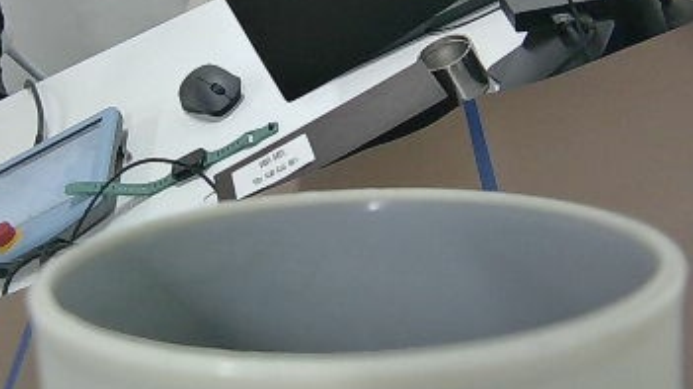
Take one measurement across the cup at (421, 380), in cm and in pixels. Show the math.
True size ≈ 8.1 cm
Opposite edges: (40, 380), (680, 380)
Apparent size = 680 − 40 = 640 px
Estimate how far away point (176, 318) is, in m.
0.162
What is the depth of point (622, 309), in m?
0.110
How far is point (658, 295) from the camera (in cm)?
11.5
